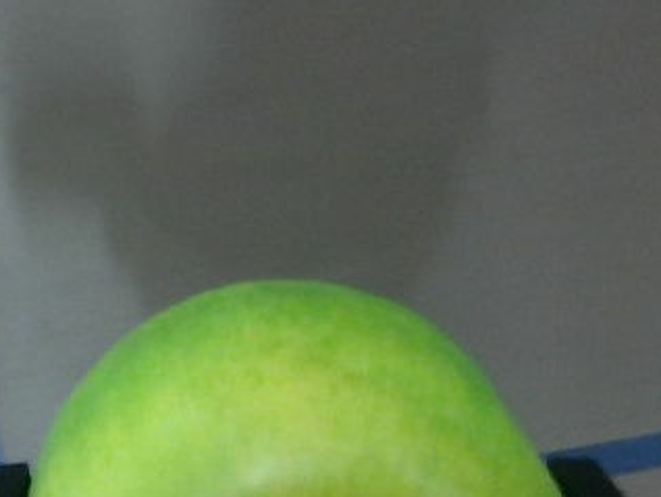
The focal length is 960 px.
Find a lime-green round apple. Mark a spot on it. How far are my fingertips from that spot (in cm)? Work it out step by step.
Where the fingertips would meet: at (283, 493), depth ≈ 16.0 cm
Lime-green round apple: at (283, 464), depth ≈ 14.4 cm
Forward = object depth - fingertip depth = 14.4 - 16.0 = -1.6 cm
Right of the fingertips ≈ -0.1 cm
Down from the fingertips ≈ -1.0 cm
Distance = √(forward² + right² + down²) = √((-1.6)² + (-0.1)² + (-1.0)²) = 1.9 cm
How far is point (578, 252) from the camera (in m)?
0.239
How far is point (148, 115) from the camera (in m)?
0.226
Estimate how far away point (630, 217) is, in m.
0.237
